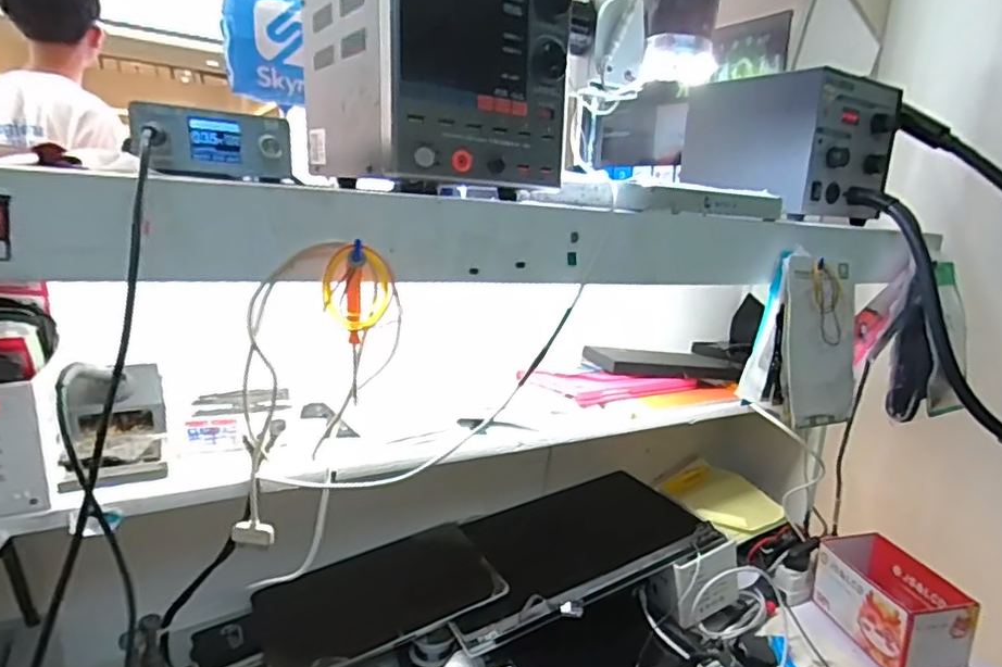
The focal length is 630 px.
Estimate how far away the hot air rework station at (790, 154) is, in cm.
80.4
